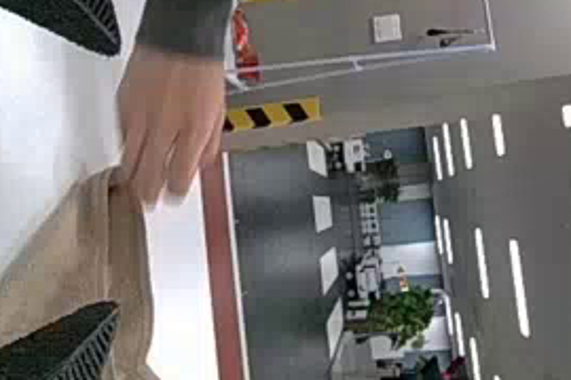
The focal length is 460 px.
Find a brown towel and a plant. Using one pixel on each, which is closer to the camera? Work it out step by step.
Brown towel: pixel (81, 264), depth ≈ 36.8 cm
Plant: pixel (400, 311), depth ≈ 909.0 cm
Depths: 36.8 < 909.0
Answer: brown towel
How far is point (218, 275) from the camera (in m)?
2.87
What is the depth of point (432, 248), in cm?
926.4
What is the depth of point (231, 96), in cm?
229.4
